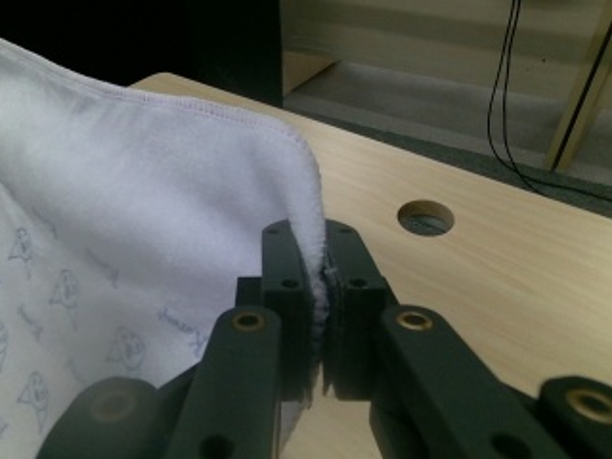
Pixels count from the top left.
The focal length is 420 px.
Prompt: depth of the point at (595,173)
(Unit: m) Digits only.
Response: 1.39

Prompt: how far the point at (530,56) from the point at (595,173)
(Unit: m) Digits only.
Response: 0.44

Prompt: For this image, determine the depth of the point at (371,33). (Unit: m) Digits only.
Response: 1.48

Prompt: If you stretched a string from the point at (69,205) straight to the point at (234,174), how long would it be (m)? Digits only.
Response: 0.08

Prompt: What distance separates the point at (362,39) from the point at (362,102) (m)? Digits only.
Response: 0.36

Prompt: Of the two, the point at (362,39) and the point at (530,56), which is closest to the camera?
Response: point at (530,56)

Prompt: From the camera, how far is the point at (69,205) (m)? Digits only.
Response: 0.17

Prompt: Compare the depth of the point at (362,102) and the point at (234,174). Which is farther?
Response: point at (362,102)

